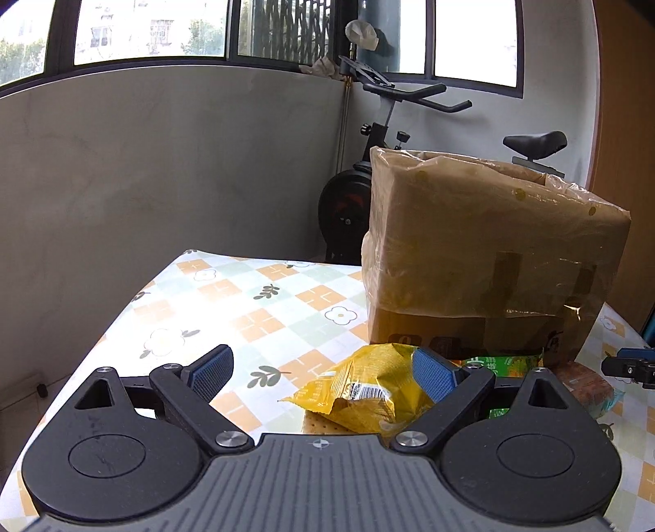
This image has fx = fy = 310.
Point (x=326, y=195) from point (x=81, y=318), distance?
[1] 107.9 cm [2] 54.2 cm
1
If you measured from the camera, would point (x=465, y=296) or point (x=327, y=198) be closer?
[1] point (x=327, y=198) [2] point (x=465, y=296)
2
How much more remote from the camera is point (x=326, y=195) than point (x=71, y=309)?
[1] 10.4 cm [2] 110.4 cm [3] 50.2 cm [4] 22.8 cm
3
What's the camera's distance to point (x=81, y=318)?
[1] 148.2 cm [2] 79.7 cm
2
